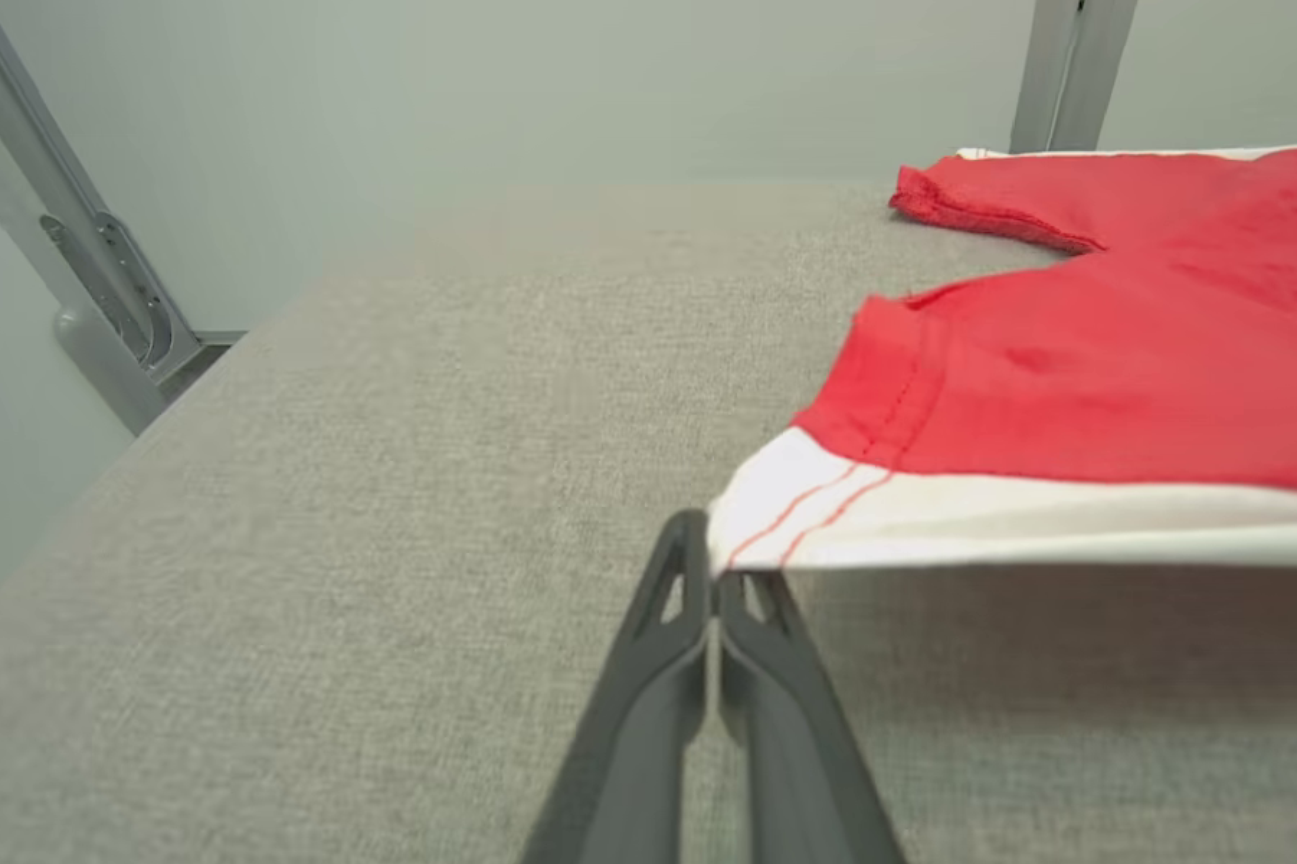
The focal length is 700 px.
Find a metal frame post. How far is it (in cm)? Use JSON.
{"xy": [1074, 72], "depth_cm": 55.8}
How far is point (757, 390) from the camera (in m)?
0.216
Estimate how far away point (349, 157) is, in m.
0.705
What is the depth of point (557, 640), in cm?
16.1
